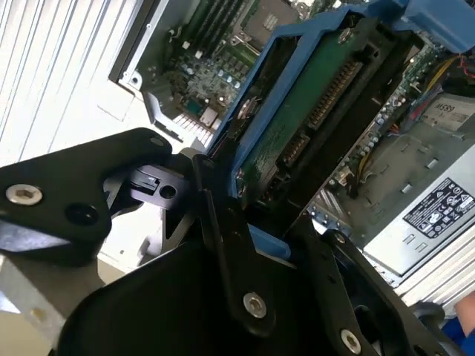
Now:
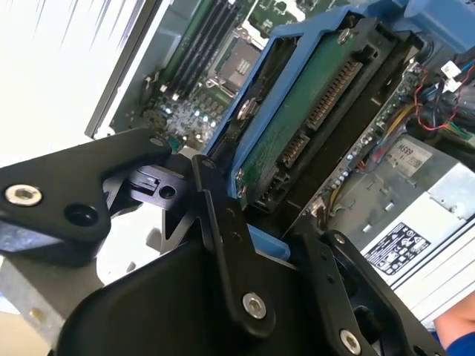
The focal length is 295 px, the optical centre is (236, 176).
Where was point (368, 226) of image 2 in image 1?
[408, 186]
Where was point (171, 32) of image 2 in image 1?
out of view
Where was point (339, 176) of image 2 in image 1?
[368, 142]
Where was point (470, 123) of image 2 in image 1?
out of view
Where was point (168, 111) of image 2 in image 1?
[190, 72]
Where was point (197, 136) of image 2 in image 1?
[220, 98]
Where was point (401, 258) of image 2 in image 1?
[446, 219]
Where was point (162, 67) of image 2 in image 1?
[185, 22]
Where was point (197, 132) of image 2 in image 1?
[219, 95]
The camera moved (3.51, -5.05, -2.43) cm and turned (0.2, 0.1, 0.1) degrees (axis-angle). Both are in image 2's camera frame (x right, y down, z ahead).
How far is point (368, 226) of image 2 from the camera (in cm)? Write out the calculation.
Same point in image 1: (408, 186)
Lens distortion: small
Without the rotation = (408, 186) rotated by (-0.2, -0.1, -0.1) degrees = (407, 187)
Parallax in x = 407 - 368 = 39 px
Pixels from centre = 407 - 236 = 171 px
Depth = (focal length * move right - pixels from centre * move ahead) / parallax = (295 * 3.51 - 171 * (-2.43)) / 39 = (1035.45 - (-415.53)) / 39 = 1450.98 / 39 = 37.2 cm
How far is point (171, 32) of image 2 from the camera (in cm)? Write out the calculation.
Same point in image 1: out of view, so can't triangulate
Depth by eye: about 36.7 cm
